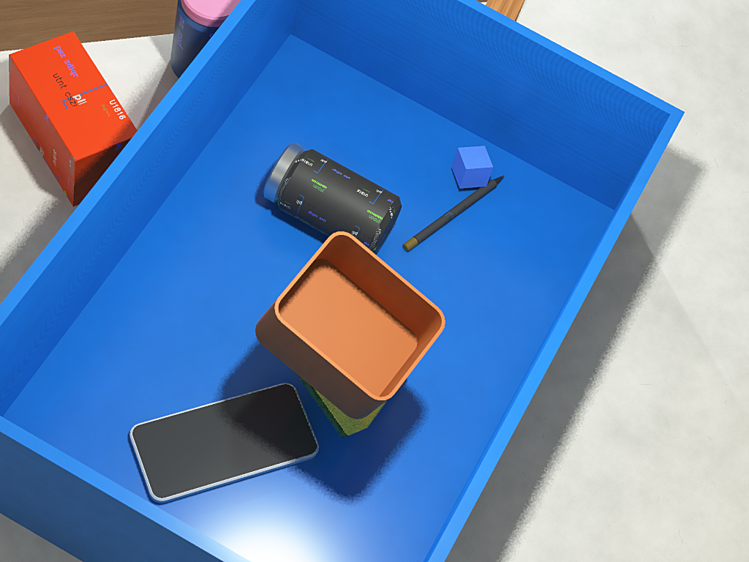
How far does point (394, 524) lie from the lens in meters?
1.415

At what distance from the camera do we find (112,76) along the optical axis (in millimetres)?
1600

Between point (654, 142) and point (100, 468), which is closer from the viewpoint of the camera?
point (100, 468)

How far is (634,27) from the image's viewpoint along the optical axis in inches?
69.31

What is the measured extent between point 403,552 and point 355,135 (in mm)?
440

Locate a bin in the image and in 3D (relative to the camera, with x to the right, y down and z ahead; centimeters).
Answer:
(350, 326), at (-2.1, 3.9, 139.0)

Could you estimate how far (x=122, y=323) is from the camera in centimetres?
146.4

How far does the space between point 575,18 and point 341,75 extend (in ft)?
0.922

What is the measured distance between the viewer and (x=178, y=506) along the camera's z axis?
4.550 ft

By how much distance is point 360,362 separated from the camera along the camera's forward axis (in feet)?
4.535

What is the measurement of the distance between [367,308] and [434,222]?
0.199 metres

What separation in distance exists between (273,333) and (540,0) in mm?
610

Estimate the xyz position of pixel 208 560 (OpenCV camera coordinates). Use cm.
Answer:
(-12.4, 21.0, 120.8)

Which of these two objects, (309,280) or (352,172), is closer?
(309,280)

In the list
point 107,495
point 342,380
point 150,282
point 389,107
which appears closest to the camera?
point 107,495

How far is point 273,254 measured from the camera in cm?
152.9

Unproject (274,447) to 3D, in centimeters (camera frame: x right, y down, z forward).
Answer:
(-8.8, 14.7, 142.2)

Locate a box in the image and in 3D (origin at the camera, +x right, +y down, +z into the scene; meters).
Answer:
[68, 112], at (-0.280, -0.154, 1.475)

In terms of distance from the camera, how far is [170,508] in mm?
1384
